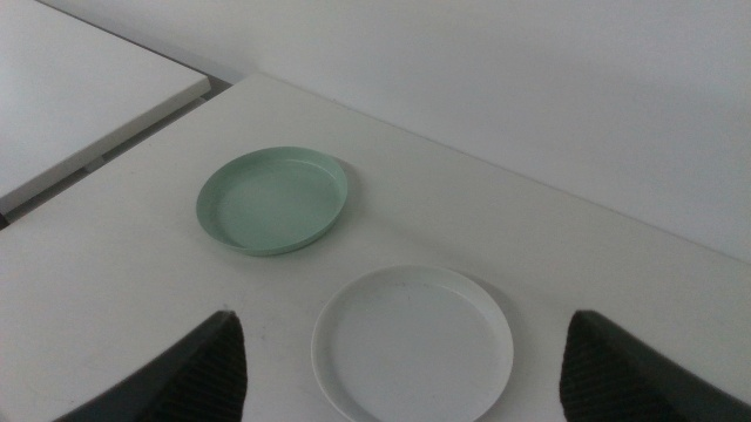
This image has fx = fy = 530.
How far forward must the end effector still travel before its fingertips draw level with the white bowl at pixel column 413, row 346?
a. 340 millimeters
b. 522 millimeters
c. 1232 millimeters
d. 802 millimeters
a. 340 millimeters
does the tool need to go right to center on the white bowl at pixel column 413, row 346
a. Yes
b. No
a. Yes
